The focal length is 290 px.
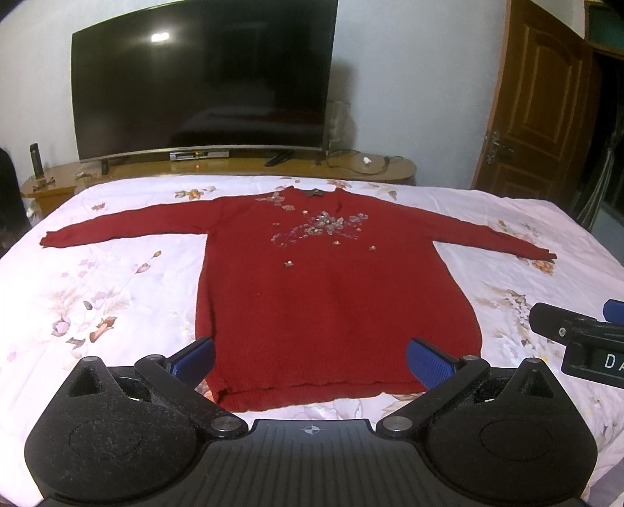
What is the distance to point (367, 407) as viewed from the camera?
0.283 meters

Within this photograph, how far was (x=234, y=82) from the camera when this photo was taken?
38.62 inches

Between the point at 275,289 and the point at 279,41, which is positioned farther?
the point at 279,41

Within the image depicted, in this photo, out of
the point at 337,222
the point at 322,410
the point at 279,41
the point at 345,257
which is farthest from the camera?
the point at 279,41

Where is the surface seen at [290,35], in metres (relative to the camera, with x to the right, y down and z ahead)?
(-0.079, -0.906, 0.871)

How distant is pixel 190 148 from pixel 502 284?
1.255 m

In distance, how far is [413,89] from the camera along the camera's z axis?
4.053ft

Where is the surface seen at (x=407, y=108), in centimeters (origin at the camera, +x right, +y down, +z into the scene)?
(50.3, -83.1, 130.1)

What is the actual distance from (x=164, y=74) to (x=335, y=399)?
129.6cm

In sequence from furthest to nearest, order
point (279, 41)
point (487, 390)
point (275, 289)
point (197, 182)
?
1. point (279, 41)
2. point (197, 182)
3. point (275, 289)
4. point (487, 390)

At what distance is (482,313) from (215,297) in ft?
1.373

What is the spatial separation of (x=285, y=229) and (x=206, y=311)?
25.2 centimetres

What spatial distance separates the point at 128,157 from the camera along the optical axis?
3.721 feet

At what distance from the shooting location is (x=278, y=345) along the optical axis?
342 millimetres

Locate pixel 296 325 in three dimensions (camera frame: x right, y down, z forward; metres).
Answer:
(-0.018, 0.073, 0.370)

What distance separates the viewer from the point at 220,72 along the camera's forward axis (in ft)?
3.102

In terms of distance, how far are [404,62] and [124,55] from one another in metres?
1.321

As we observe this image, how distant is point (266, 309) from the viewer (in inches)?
15.30

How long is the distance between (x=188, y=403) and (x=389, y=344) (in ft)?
1.058

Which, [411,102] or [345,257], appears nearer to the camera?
[345,257]

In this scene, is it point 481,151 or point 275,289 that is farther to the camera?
point 481,151

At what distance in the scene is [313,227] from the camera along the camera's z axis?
1.905 feet

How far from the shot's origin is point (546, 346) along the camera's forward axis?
0.355 m
